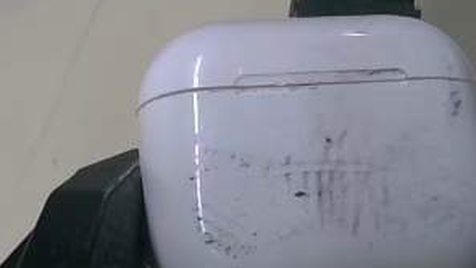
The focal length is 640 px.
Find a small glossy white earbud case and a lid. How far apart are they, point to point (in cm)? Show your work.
Small glossy white earbud case: pixel (318, 173), depth ≈ 8.2 cm
Lid: pixel (325, 49), depth ≈ 8.9 cm
Gap across the image ≈ 1.7 cm
Depth gap = 8.9 − 8.2 = 0.7 cm
Straight-line distance = √(gap across the image² + depth gap²) = √(1.7² + 0.7²) = 1.8 cm
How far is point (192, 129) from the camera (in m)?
0.09
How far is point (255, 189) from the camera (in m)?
0.08
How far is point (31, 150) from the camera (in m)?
0.35
